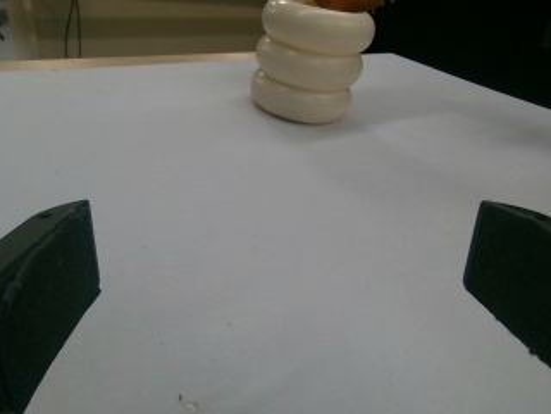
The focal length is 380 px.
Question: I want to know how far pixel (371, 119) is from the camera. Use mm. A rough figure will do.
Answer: 409 mm

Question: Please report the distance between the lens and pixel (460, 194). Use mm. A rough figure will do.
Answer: 309 mm

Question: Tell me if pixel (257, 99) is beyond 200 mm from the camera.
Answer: Yes

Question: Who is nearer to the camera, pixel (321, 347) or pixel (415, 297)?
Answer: Pixel (321, 347)

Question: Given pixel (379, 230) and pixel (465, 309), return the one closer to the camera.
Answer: Pixel (465, 309)

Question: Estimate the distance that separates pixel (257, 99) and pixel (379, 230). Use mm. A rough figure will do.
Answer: 190 mm

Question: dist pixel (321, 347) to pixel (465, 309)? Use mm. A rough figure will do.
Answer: 88 mm

